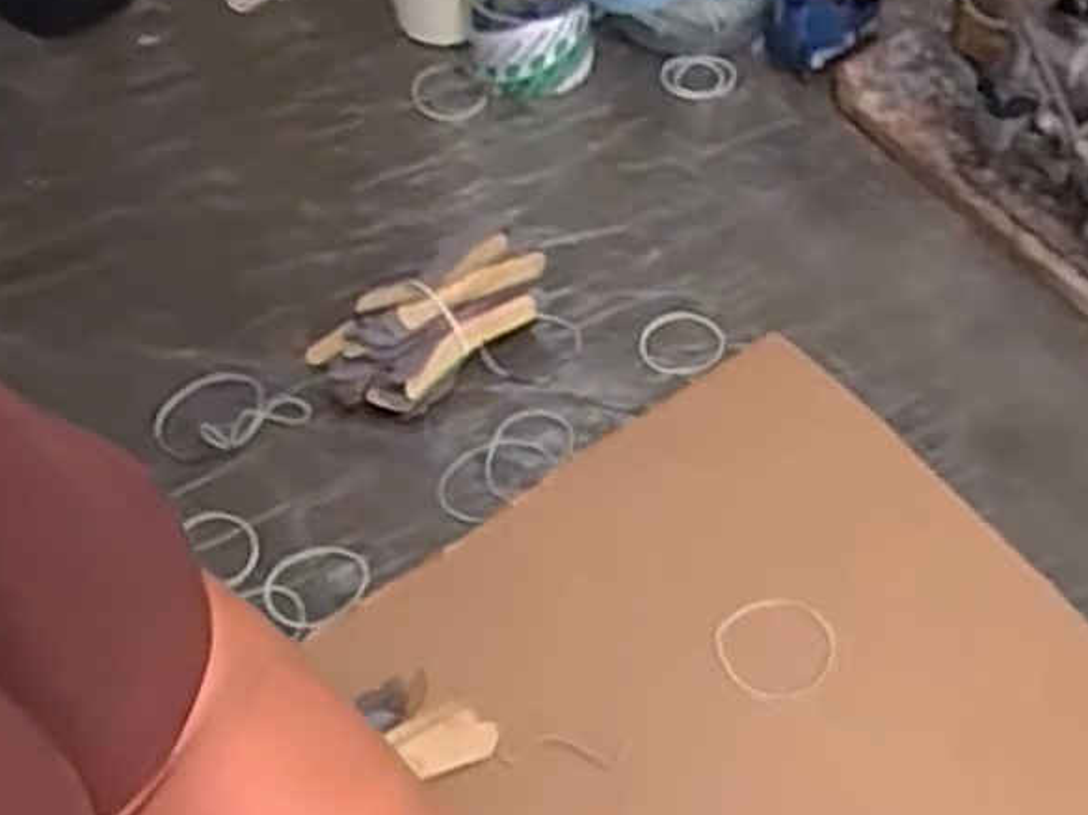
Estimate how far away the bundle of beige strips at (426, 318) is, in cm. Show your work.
Opposite edges: (338, 405), (537, 250)
Actual size ≈ 13.9 cm
Size in the image = sqrt((537 - 338)^2 + (405 - 250)^2) = 252 px
Focal length ≈ 1340 px
Depth = focal length * actual size / size in the image = 1340 * 13.9 / 252 = 73.9 cm
